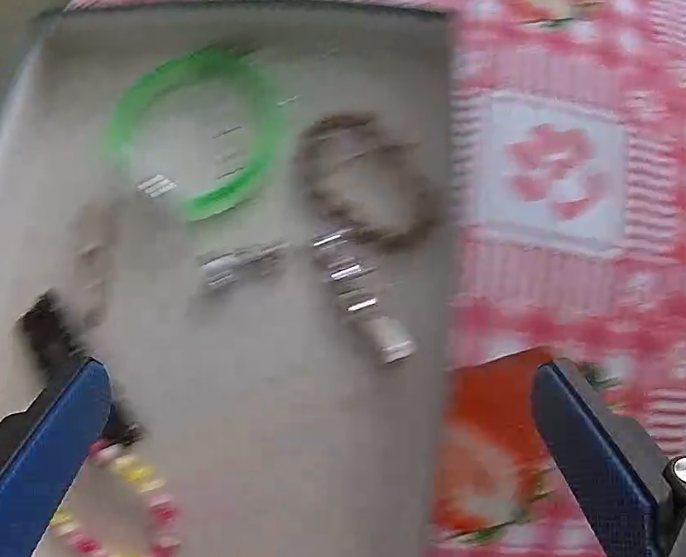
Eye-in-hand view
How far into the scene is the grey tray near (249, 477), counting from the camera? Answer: 0.194 meters.
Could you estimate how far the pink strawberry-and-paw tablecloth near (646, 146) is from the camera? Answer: 0.212 meters.
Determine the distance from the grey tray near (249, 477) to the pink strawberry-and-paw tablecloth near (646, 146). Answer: 0.234 meters.
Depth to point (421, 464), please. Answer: 0.193 meters.
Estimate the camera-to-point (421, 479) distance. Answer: 0.192 meters.
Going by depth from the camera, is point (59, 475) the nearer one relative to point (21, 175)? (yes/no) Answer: Yes.
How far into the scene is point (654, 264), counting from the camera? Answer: 0.204 meters.
